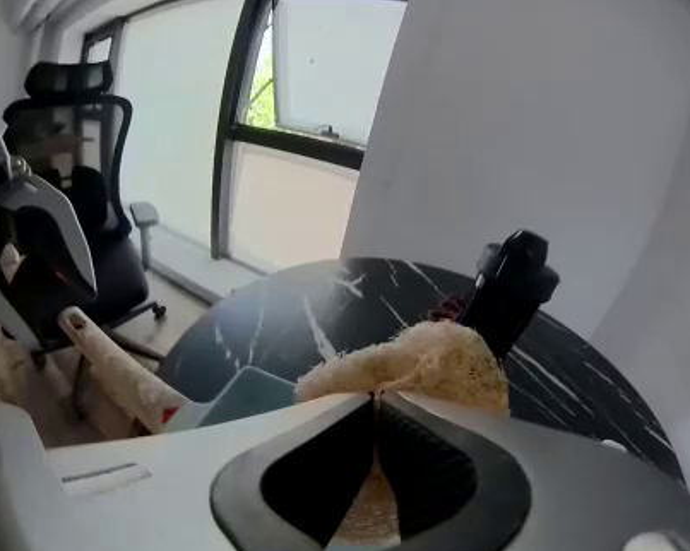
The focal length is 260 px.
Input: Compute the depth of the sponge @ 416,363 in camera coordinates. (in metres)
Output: 0.109 metres
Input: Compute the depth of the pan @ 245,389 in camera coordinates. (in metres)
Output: 0.229 metres
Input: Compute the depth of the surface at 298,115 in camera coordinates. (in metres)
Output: 1.248 metres
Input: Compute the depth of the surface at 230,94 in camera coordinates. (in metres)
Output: 1.165 metres
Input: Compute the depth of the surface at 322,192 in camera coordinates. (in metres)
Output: 1.257 metres
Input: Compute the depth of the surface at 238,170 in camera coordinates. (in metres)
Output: 1.410 metres
